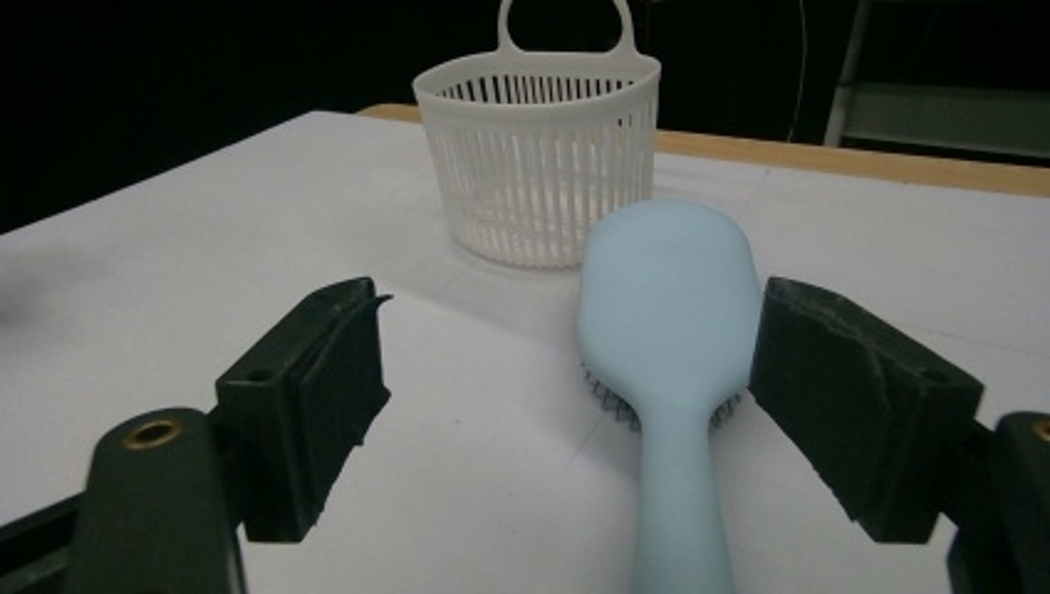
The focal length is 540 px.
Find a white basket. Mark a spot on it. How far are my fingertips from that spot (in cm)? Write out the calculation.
Where the fingertips would meet: pixel (566, 328), depth ≈ 11.2 cm
White basket: pixel (538, 117), depth ≈ 24.2 cm
Forward = object depth - fingertip depth = 24.2 - 11.2 = 13.0 cm
Right of the fingertips ≈ -0.2 cm
Down from the fingertips ≈ -8.7 cm
Straight-line distance = √(forward² + right² + down²) = √(13.0² + (-0.2)² + (-8.7)²) = 15.6 cm
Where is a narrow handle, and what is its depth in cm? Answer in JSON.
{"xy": [684, 565], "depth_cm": 13.4}
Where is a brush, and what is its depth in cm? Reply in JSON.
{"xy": [669, 280], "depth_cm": 20.9}
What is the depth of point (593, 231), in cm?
24.9
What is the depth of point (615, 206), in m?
0.282
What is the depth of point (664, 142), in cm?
48.7
